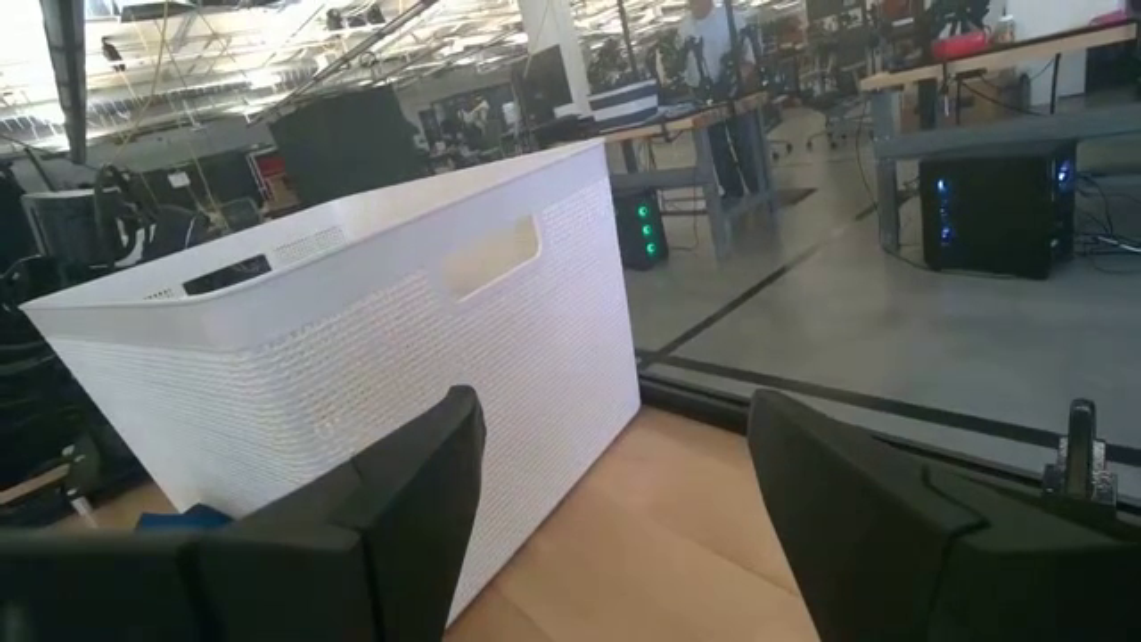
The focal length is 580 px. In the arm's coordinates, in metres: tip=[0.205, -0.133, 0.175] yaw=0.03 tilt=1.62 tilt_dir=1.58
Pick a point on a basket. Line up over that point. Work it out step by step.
Basket: pixel (357, 393)
Spot straight below the gripper: below the picture
Gap right in the picture: about -0.124 m
Gap up in the picture: about 0.149 m
Picture right, in the arm's axes = (cos(yaw), sin(yaw)) = (cos(0.03), sin(0.03)) = (1.000, 0.030)
Picture up, in the arm's axes = (-sin(yaw), cos(yaw)) = (-0.030, 1.000)
Move = gap right * picture right + gap up * picture up = -0.124 * (1.000, 0.030) + 0.149 * (-0.030, 1.000) = (-0.128, 0.145) m
Goal = tip + move = (0.205, -0.133) + (-0.128, 0.145) = (0.077, 0.012) m
Length of the move = sqrt((-0.128)^2 + 0.145^2) = 0.193 m
Lined up already (within 0.02 m)? 0.193 >= 0.02, so no
